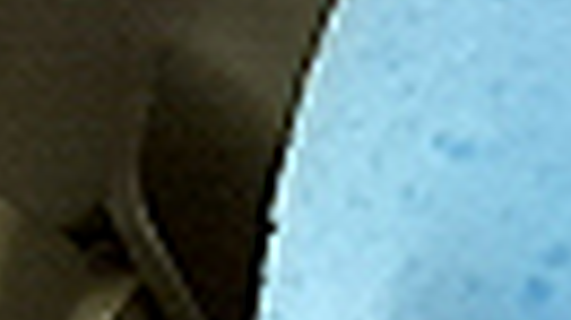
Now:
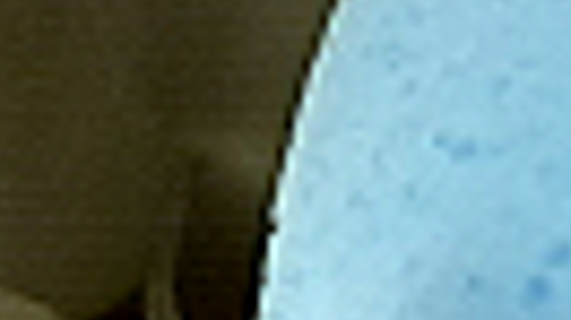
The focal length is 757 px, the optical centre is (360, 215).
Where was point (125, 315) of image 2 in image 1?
[84, 236]
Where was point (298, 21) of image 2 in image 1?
out of view
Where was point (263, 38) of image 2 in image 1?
out of view
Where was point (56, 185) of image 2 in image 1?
[7, 99]
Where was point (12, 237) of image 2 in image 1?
out of view
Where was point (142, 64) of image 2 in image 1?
out of view
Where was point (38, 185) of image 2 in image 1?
out of view
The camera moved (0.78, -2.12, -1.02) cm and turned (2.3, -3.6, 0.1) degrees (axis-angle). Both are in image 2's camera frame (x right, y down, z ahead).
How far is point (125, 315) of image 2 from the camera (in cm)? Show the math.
Match in image 1: (84, 236)
Lens distortion: small
Without the rotation = (84, 236) rotated by (-2.3, 3.6, -0.1) degrees = (136, 266)
Disparity in y = 266 - 315 = -49 px
Pixels from centre = 266 - 215 = 51 px
Depth = (focal length · move down - pixels from centre · move ahead) / disparity = (757 · (-2.12) - 51 · (-1.02)) / (-49) = (-1604.84 - (-52.02)) / (-49) = -1552.82 / (-49) = 31.7 cm
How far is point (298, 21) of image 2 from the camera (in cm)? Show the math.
Match in image 1: out of view, so can't triangulate
Estimated depth ≈ 24.6 cm
